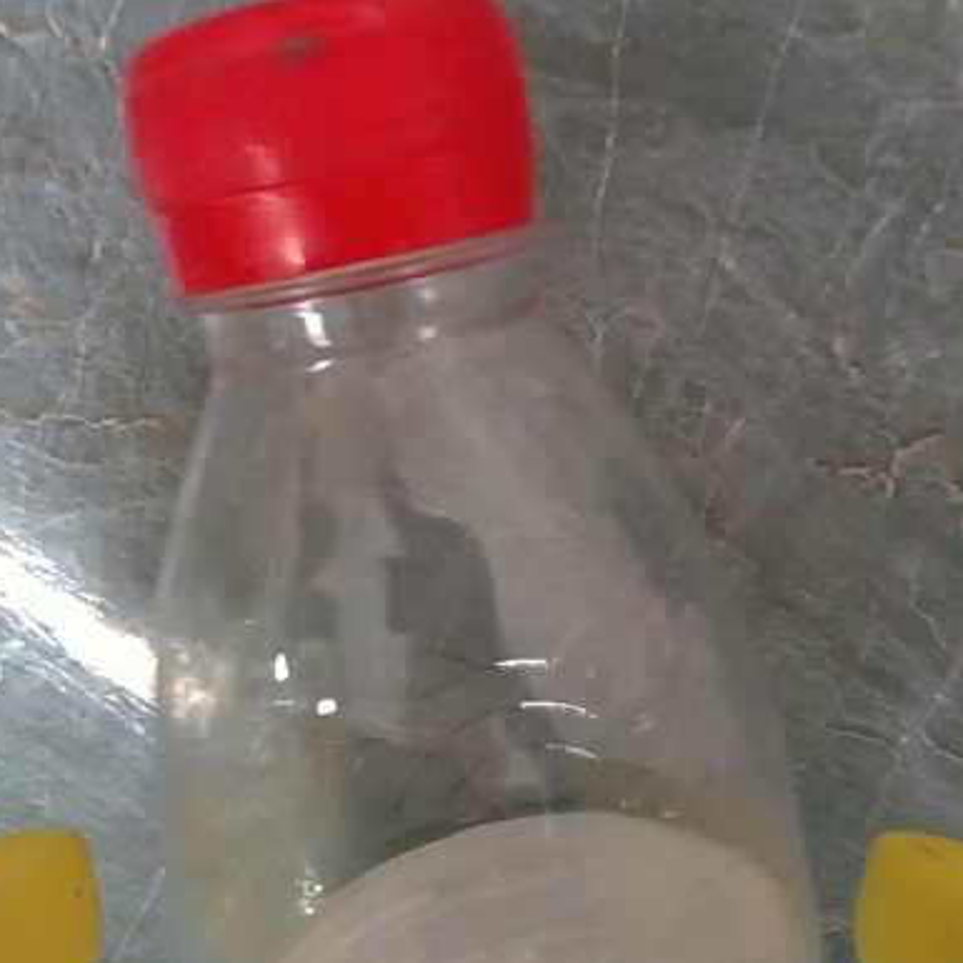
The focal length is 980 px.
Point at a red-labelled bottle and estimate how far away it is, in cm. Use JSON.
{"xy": [383, 499], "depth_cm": 12.0}
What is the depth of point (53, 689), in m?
0.127
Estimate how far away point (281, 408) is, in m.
0.117
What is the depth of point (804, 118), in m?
0.112
